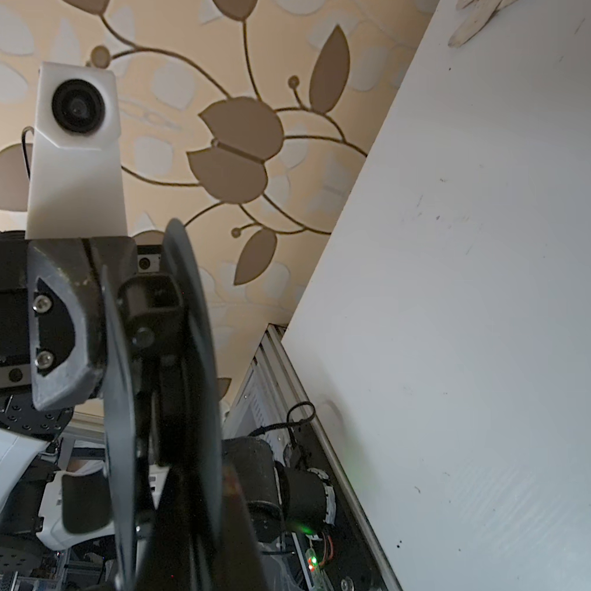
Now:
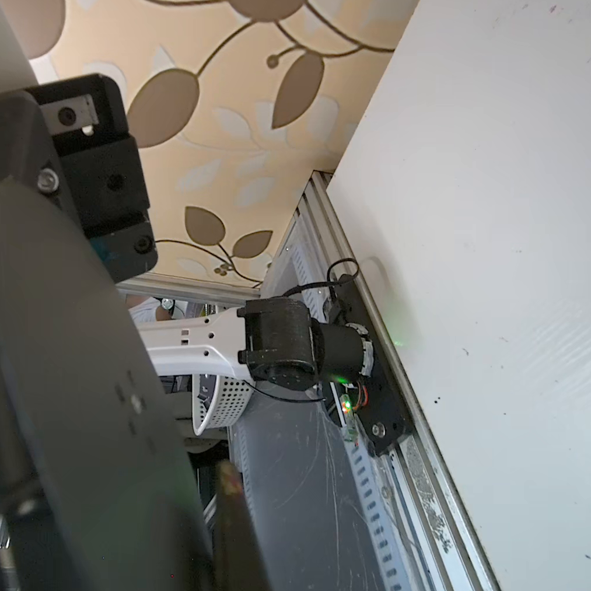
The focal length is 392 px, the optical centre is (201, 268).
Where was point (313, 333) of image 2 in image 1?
[277, 474]
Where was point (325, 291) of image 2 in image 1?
[285, 437]
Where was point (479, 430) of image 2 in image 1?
[441, 571]
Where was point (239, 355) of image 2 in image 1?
hidden
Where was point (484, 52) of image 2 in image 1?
[397, 241]
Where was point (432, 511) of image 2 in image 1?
out of view
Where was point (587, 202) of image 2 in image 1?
[487, 354]
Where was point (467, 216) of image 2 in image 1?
[402, 365]
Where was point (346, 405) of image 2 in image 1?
[312, 562]
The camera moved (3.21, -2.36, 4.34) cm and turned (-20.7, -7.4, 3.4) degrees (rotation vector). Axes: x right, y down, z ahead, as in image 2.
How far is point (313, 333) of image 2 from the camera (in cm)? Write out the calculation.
Match in image 1: (277, 474)
Lens distortion: small, but non-square pixels can throw off triangulation
Depth ≈ 43.8 cm
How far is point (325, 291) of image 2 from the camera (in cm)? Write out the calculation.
Match in image 1: (285, 437)
Lens distortion: small, but non-square pixels can throw off triangulation
Depth ≈ 55.0 cm
